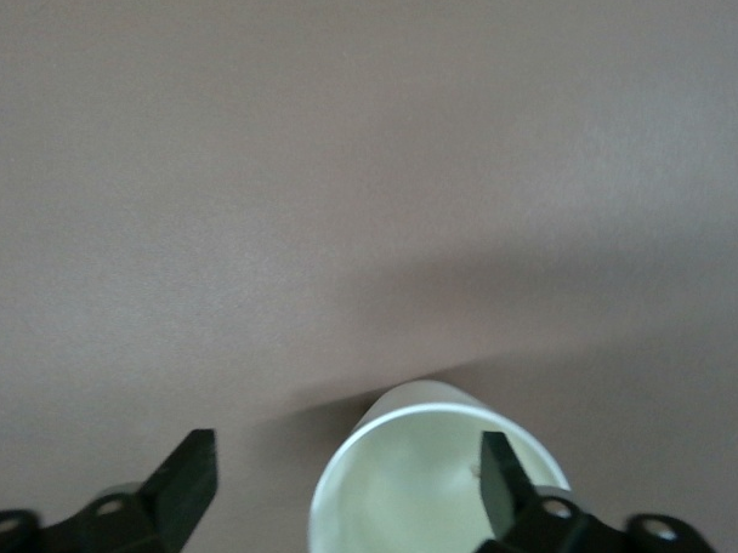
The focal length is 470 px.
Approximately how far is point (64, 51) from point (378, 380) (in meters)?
0.212

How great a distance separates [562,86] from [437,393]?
5.96 inches

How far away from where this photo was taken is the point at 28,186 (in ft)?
0.726

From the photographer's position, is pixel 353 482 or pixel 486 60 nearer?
pixel 353 482

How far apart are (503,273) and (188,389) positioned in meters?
0.154

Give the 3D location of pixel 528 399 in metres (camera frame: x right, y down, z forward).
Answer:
(0.073, 0.056, 0.212)

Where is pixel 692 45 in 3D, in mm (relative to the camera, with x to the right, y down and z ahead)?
(149, -107, 214)

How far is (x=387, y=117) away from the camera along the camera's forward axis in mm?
217

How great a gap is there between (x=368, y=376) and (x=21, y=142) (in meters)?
0.195

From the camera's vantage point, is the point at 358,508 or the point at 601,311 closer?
the point at 358,508

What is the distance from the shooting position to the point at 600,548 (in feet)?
0.326

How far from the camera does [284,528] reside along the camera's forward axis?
21.4cm

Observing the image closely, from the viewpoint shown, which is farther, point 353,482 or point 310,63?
point 310,63

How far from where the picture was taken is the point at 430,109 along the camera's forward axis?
8.52 inches

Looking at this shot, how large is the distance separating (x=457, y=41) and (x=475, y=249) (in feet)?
0.317

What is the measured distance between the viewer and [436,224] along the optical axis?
0.215 m

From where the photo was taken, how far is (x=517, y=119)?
0.215 meters

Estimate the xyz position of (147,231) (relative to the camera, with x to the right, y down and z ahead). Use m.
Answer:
(-0.103, -0.021, 0.219)

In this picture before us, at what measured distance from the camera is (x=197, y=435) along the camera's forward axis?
147mm

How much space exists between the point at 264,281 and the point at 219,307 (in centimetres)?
2.4

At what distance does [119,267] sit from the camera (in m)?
0.219
